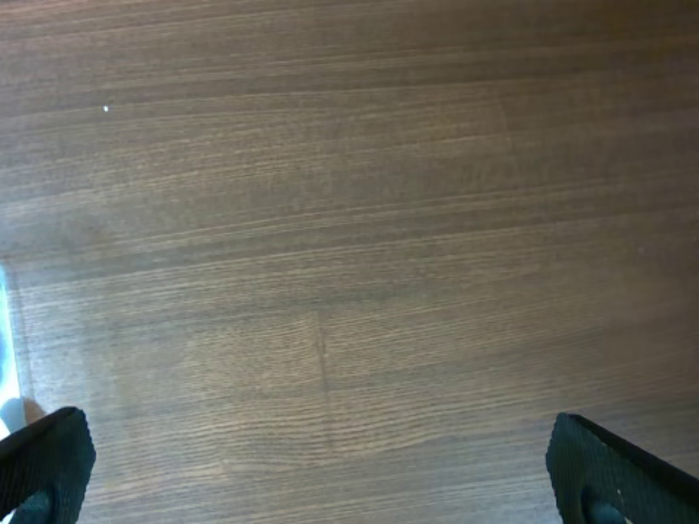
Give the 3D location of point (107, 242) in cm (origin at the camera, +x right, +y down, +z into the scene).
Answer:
(-17.5, -1.4, 32.9)

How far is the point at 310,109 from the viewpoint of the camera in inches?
14.27

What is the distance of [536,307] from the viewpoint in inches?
13.81

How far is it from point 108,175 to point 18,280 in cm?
9.8

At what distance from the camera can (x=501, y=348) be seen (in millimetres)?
343

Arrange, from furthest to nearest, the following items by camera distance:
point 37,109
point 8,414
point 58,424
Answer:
point 37,109, point 8,414, point 58,424

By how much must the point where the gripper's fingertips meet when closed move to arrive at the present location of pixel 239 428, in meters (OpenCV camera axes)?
(-0.068, 0.079, 0.221)

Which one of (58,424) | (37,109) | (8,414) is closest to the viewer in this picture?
(58,424)

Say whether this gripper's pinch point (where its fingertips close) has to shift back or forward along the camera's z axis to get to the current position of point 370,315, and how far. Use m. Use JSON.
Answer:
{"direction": "forward", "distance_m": 0.244}

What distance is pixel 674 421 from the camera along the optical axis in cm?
34.6

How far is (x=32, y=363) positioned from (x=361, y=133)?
288mm

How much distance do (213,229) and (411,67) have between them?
201mm

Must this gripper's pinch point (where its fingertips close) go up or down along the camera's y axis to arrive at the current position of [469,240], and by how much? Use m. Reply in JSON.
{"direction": "up", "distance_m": 0.050}

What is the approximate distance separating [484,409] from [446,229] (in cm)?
13.1

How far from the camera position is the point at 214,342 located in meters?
0.324

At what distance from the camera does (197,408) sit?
316 mm

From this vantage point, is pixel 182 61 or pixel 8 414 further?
pixel 182 61

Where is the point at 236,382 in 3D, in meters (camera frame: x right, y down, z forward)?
(-0.078, 0.083, 0.321)

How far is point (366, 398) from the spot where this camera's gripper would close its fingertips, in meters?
0.241

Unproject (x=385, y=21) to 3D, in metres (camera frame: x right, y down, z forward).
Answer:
(0.028, -0.195, 0.382)

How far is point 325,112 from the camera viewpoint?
36.3cm

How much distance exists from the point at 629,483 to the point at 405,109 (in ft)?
1.091

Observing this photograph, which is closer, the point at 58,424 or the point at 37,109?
the point at 58,424

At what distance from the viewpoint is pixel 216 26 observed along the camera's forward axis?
36.7 cm

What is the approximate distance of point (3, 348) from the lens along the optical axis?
0.309m

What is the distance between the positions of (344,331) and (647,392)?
0.722 ft
